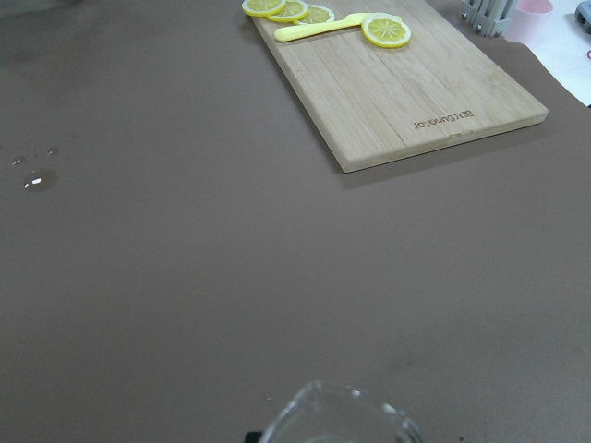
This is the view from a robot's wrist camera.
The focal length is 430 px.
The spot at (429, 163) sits 0.422 meters from the camera.
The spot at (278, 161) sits 0.416 meters from the camera.
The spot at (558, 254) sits 0.361 meters from the camera.
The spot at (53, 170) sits 0.397 meters from the camera.
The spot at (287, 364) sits 0.296 meters from the camera.
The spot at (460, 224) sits 0.376 meters from the camera.
